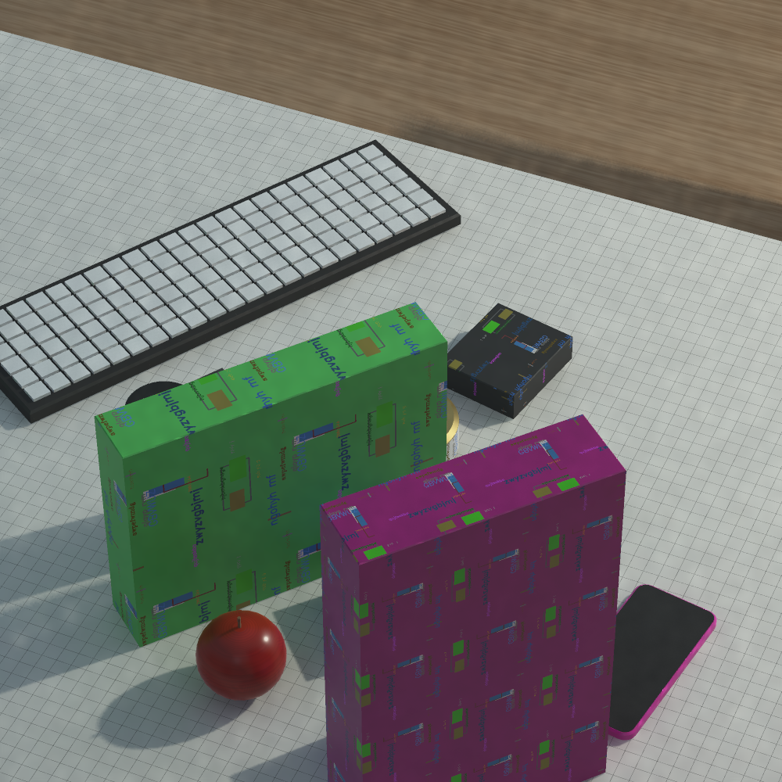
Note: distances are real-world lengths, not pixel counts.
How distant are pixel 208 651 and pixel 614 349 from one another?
1.641 ft

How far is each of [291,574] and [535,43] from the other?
6.059ft

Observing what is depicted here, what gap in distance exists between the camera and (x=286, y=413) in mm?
2196

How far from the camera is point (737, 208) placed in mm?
3784

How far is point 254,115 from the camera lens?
2754 millimetres

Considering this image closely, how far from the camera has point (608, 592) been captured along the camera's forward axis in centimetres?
205.4

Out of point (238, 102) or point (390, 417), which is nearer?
point (390, 417)

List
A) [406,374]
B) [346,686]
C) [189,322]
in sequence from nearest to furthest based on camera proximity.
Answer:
[346,686] < [406,374] < [189,322]

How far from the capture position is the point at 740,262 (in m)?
2.602

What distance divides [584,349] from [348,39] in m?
1.600

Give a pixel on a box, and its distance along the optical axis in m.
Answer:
(475, 615), 2.004 m

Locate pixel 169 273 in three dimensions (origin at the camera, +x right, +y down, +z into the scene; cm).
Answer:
(-18.9, -10.0, 256.9)

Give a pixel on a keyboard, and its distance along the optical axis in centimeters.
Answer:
(211,277), 256.5 centimeters

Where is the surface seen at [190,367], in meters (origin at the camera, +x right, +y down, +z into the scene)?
(-0.167, -0.019, 2.508)

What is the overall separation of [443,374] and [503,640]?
285mm

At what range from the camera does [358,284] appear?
8.475 feet

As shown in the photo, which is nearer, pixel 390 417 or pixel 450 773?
pixel 450 773

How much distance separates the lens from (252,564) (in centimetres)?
228.4

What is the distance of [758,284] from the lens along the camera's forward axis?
2.581m
